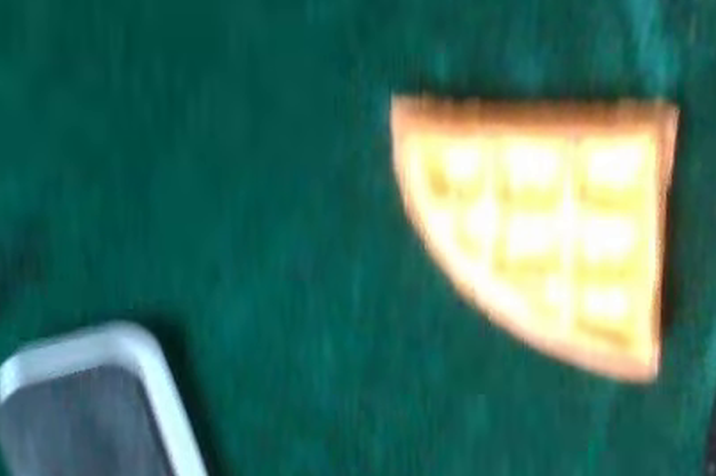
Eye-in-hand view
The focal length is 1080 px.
Q1. Which side of the eraser, right or left in the camera view, faces away from the waffle wedge?
A1. left

Q2. To push the waffle wedge toward the eraser, should I put my hand on the left or right side of the waffle wedge, as seen from the camera?
A2. right

